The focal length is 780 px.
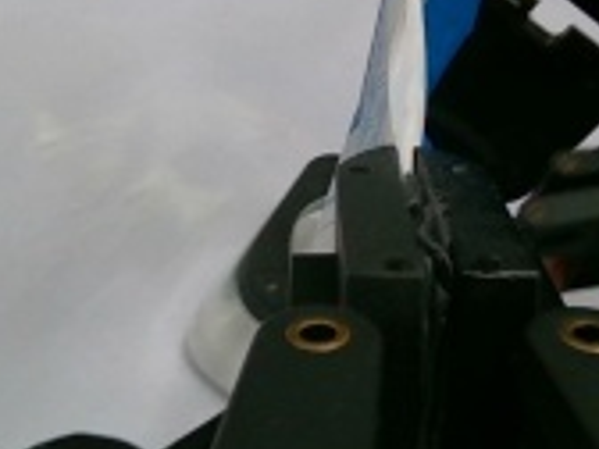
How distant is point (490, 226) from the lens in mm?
90

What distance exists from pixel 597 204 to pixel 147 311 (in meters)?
0.183

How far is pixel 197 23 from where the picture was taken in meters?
0.406

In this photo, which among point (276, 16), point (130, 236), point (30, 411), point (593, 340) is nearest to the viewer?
point (593, 340)

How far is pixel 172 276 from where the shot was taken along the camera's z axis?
1.089 ft

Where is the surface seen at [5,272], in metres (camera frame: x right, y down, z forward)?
(-0.114, 0.018, 0.305)

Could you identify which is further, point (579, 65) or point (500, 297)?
point (579, 65)

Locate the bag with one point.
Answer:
(426, 26)

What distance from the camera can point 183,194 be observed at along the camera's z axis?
353 mm

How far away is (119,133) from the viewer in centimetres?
35.5

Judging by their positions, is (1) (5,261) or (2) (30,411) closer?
(2) (30,411)

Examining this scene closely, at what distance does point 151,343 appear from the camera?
1.031ft

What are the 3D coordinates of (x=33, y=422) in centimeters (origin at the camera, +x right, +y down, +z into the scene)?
(-9.5, 7.1, 28.4)

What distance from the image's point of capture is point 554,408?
0.066m

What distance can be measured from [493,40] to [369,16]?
0.213m

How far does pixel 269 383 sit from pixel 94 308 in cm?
25.8

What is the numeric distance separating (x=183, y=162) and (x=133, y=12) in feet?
0.294

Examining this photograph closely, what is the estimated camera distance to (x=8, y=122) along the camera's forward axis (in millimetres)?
335
